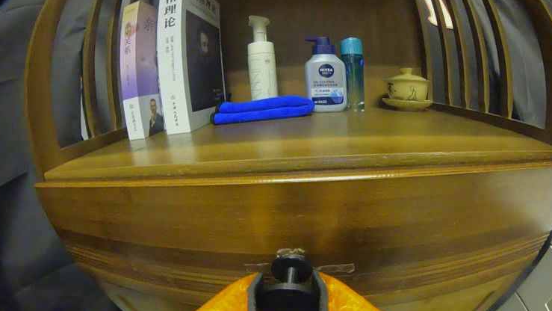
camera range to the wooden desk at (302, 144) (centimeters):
17.0
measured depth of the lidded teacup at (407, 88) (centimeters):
33.4
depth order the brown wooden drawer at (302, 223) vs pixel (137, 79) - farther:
pixel (137, 79)
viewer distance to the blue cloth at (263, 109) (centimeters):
32.5
